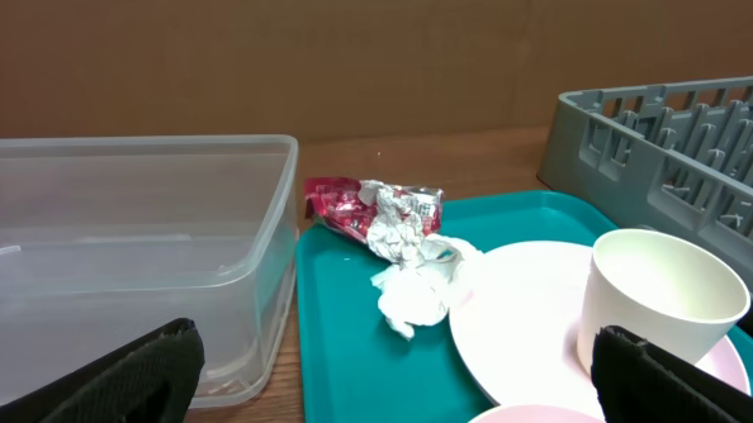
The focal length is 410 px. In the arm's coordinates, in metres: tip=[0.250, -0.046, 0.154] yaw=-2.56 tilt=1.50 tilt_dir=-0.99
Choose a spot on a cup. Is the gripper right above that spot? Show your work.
Cup: pixel (667, 291)
Where the gripper would land: below the picture
Error right in the picture ≈ 0.173 m
Error up in the picture ≈ 0.130 m
Picture right, in the arm's axes = (cos(yaw), sin(yaw)) = (cos(-2.56), sin(-2.56)) = (-0.836, -0.549)
Picture up, in the arm's axes = (-sin(yaw), cos(yaw)) = (0.549, -0.836)
Move = error right × picture right + error up × picture up = 0.173 × (-0.836, -0.549) + 0.130 × (0.549, -0.836) = (-0.073, -0.204) m
Target = tip + move = (0.250, -0.046) + (-0.073, -0.204) = (0.177, -0.250) m
Length of the move = √((-0.073)² + (-0.204)²) = 0.217 m
Lined up (within 0.02 m)? 0.217 ≥ 0.02, so no
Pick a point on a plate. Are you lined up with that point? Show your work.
Plate: pixel (515, 319)
Where the gripper would land: below the picture
Error right in the picture ≈ 0.091 m
Error up in the picture ≈ 0.156 m
Picture right, in the arm's axes = (cos(yaw), sin(yaw)) = (cos(-2.56), sin(-2.56)) = (-0.836, -0.549)
Picture up, in the arm's axes = (-sin(yaw), cos(yaw)) = (0.549, -0.836)
Move = error right × picture right + error up × picture up = 0.091 × (-0.836, -0.549) + 0.156 × (0.549, -0.836) = (0.010, -0.180) m
Target = tip + move = (0.250, -0.046) + (0.010, -0.180) = (0.260, -0.226) m
Length of the move = √(0.010² + (-0.180)²) = 0.180 m
Lined up (within 0.02 m)? 0.180 ≥ 0.02, so no
